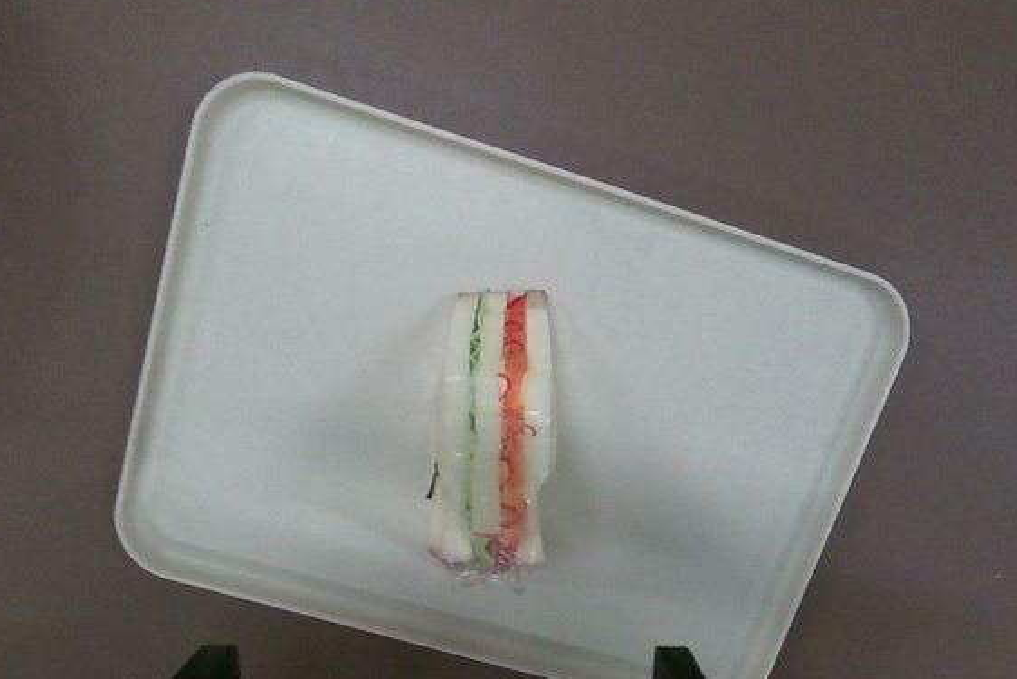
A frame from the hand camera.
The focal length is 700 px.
- Am I right that the tray is wider than 59 centimeters?
- No
- What's your best estimate of how long the tray is?
- Roughly 38.7 centimeters
- Could you tell me how far apart the tray at (x=283, y=348) and the sandwich at (x=494, y=431) really are?
- Roughly 13.3 centimeters
